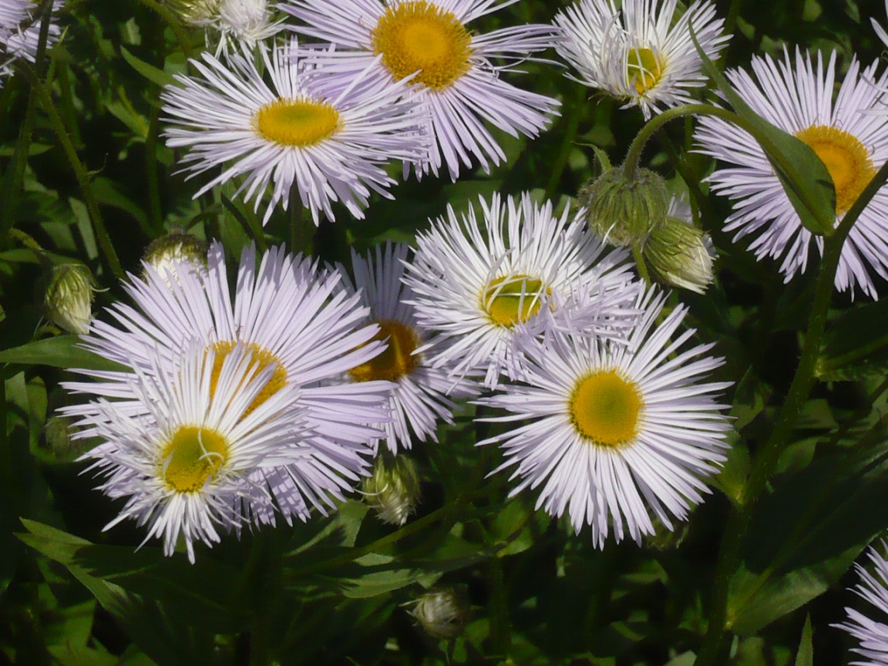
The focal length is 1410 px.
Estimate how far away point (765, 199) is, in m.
0.249
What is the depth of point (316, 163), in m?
0.217
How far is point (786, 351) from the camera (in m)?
0.281
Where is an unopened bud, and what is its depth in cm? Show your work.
Pixel: (681, 255)
Edge pixels: (657, 227), (706, 287)
Size in pixels = √((706 - 657)² + (287 - 227)²) = 77 px
True size ≈ 1.3 cm
Distance = focal length · true size / size in pixels = 1410 · 1.3 / 77 = 23.8 cm
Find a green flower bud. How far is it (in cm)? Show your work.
Pixel: (625, 205)
Edge pixels: (587, 210), (667, 200)
Size in pixels = √((667 - 587)² + (210 - 200)²) = 81 px
True size ≈ 1.2 cm
Distance = focal length · true size / size in pixels = 1410 · 1.2 / 81 = 20.9 cm
